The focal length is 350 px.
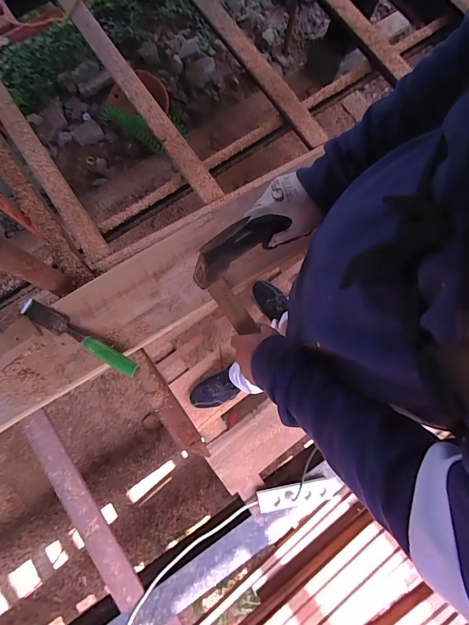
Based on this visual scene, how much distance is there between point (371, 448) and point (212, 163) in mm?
1431

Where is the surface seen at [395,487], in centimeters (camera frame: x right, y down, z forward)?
(13.8, 14.9, 32.7)

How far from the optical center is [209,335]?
1336 millimetres

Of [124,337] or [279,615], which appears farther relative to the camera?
[279,615]

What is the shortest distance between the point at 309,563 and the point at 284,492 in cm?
29.8

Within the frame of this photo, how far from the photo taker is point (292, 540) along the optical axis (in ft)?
4.552

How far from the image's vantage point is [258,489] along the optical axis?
129.1 centimetres

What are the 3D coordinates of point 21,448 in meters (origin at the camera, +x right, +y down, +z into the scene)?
(-1.369, 0.858, 2.230)

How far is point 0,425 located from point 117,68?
1556 millimetres

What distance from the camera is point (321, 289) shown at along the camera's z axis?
380 millimetres

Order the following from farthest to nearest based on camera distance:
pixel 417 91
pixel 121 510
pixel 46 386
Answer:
pixel 121 510, pixel 46 386, pixel 417 91

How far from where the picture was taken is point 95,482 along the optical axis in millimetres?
2187

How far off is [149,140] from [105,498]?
238.2 centimetres

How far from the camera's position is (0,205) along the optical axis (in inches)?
24.96

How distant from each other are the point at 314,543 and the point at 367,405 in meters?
1.218

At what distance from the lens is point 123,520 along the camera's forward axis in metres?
2.195

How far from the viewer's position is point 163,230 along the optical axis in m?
1.341

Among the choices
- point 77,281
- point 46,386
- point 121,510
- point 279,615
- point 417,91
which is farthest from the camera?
point 121,510

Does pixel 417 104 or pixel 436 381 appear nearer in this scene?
pixel 436 381

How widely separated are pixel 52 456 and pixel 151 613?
60.9 cm

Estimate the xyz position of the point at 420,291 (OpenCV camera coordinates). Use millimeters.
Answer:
(125, -16, 243)

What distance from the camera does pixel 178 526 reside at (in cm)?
221.7
